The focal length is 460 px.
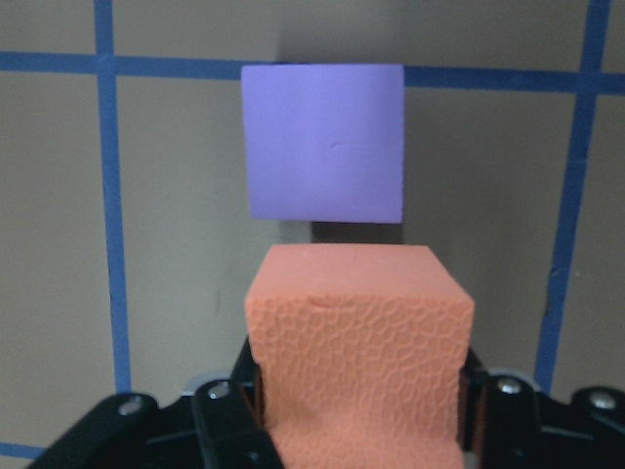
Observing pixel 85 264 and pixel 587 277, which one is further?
pixel 85 264

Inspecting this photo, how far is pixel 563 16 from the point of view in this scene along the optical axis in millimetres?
209

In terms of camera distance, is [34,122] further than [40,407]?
No

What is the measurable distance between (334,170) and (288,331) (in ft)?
0.236

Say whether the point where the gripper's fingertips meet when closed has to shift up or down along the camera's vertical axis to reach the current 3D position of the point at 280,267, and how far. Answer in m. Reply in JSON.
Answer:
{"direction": "up", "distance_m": 0.027}

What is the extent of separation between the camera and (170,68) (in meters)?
0.230

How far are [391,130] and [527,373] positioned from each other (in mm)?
165

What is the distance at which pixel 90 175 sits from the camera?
247 millimetres

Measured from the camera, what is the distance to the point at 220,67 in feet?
0.748

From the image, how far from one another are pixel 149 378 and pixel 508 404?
8.95 inches

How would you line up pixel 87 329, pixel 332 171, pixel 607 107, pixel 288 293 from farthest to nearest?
pixel 87 329, pixel 607 107, pixel 332 171, pixel 288 293

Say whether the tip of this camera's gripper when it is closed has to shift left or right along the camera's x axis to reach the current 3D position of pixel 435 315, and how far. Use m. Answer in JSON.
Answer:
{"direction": "right", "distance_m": 0.020}

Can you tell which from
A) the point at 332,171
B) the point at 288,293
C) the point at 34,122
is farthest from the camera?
the point at 34,122

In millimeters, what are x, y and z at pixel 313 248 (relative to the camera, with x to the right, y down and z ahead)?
(-3, 6, 169)

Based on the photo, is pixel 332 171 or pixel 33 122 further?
pixel 33 122

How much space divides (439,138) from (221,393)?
0.167 metres

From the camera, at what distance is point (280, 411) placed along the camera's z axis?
13.2cm

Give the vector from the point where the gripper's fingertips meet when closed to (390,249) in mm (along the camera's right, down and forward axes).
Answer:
(14, -32, 9)

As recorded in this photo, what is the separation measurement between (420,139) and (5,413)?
302 millimetres

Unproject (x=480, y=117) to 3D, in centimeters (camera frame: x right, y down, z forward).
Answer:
(7.8, -5.6, 22.2)

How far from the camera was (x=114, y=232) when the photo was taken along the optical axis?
252 millimetres

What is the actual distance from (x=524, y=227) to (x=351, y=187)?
108 mm

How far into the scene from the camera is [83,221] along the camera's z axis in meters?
0.253

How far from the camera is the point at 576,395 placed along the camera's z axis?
4.19 inches

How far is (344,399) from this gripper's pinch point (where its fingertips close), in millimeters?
30

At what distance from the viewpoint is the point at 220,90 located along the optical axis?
0.231m

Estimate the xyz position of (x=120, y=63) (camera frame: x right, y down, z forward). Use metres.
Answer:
(-0.102, -0.086, 0.232)
